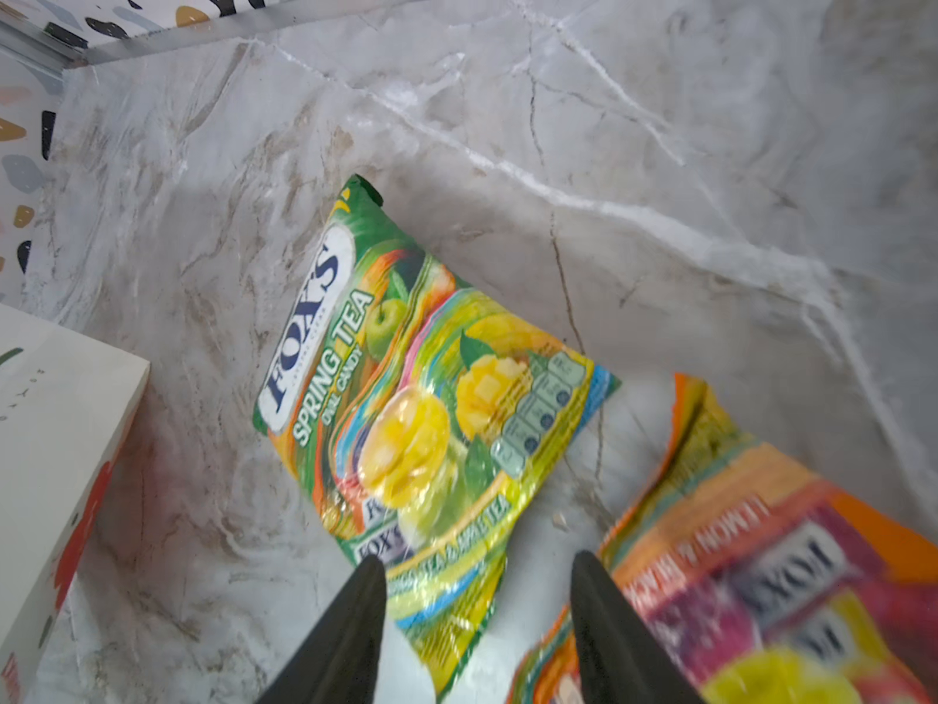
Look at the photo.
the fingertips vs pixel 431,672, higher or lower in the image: higher
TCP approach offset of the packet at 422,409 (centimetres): 6.1
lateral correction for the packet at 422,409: left
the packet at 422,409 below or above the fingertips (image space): above
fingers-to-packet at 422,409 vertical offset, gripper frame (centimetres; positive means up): 0.3
